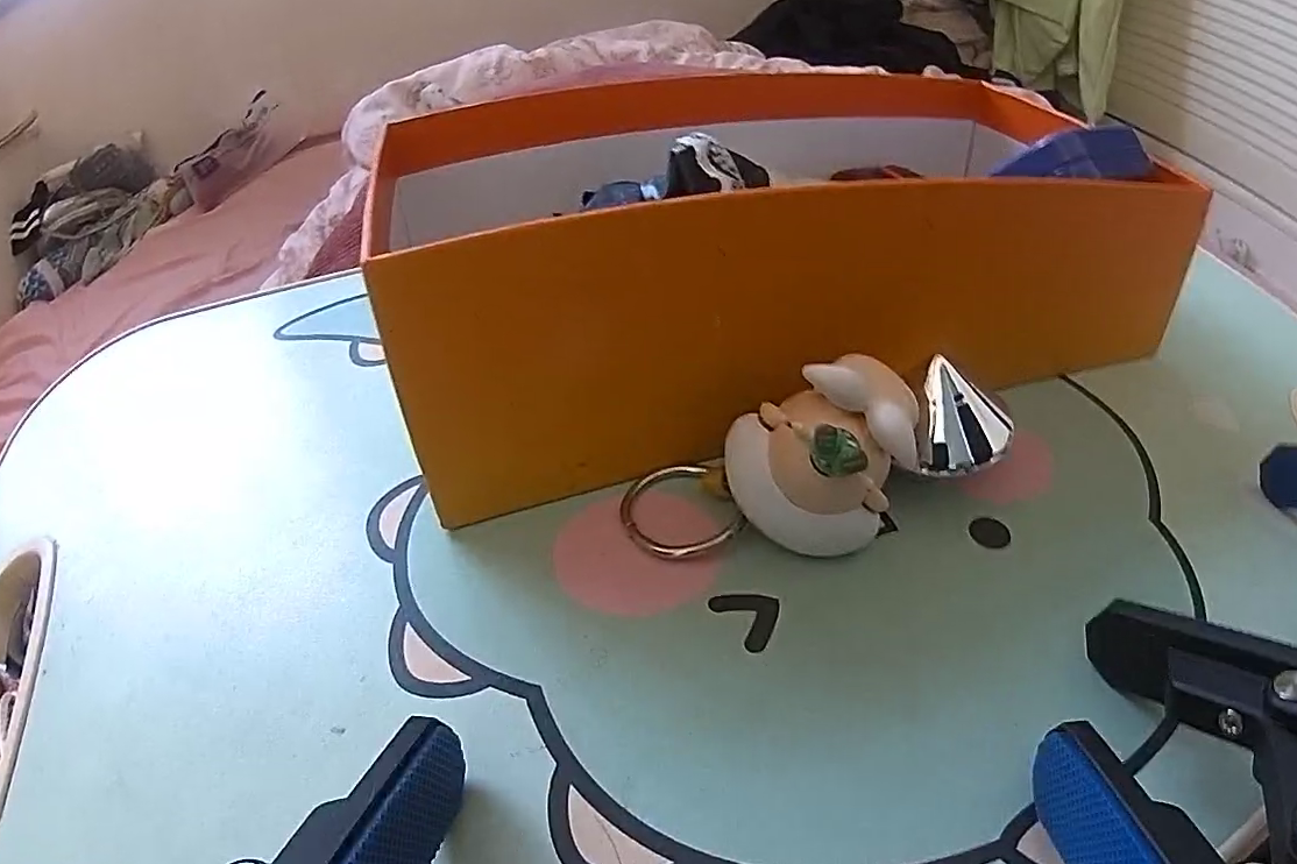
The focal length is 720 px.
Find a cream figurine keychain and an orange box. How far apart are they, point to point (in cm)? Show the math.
Cream figurine keychain: pixel (803, 466), depth ≈ 13.1 cm
Orange box: pixel (558, 355), depth ≈ 13.8 cm
Gap in the image plane ≈ 5.4 cm
Depth gap = 13.8 - 13.1 = 0.7 cm
Straight-line distance = √(gap in the image plane² + depth gap²) = √(5.4² + 0.7²) = 5.4 cm
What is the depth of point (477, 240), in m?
0.113
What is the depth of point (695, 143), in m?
0.157
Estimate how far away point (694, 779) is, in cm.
11.5
